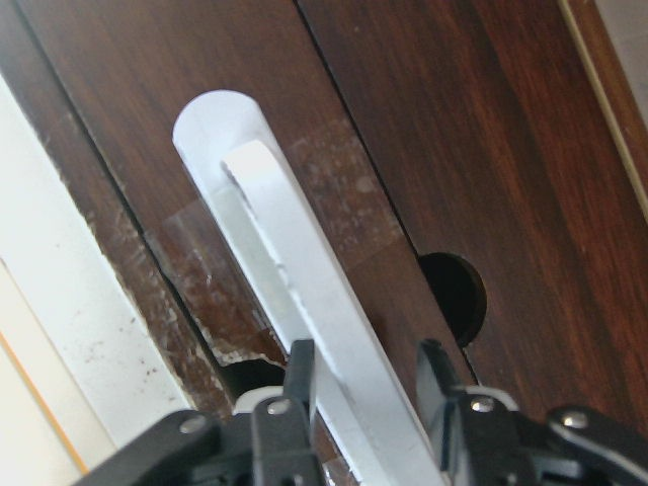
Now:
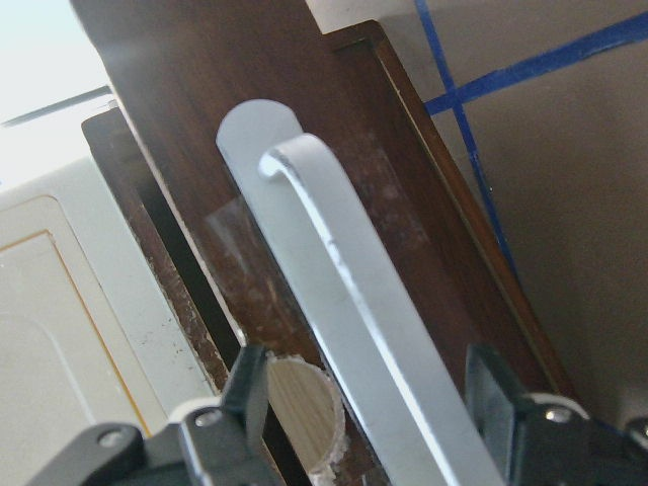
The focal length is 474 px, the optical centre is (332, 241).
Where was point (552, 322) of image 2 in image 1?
out of view
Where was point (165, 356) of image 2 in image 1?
[127, 381]
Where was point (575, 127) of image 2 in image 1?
out of view
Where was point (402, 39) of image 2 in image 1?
out of view
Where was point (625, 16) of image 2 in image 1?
out of view
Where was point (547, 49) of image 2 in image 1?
out of view
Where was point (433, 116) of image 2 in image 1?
out of view
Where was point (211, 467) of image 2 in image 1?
on the gripper
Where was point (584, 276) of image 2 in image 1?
out of view
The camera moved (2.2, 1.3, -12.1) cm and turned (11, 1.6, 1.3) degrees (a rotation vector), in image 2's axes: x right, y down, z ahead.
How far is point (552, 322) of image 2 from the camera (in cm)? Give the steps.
Match in image 1: out of view, so can't triangulate
Depth ≈ 31.5 cm
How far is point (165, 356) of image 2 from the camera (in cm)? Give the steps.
Match in image 1: (127, 381)
Lens distortion: small
Without the rotation = (127, 381) rotated by (-11, -1.6, -1.3) degrees = (98, 495)
Shift in y = 495 − 356 = 139 px
Pixels from centre = 495 − 241 = 254 px
Depth = (focal length × move down − pixels from centre × move ahead) ÷ shift = (474 × 1.3 − 254 × (-12.1)) ÷ 139 = (616.2 − (-3073.4)) ÷ 139 = 3689.6 ÷ 139 = 26.5 cm
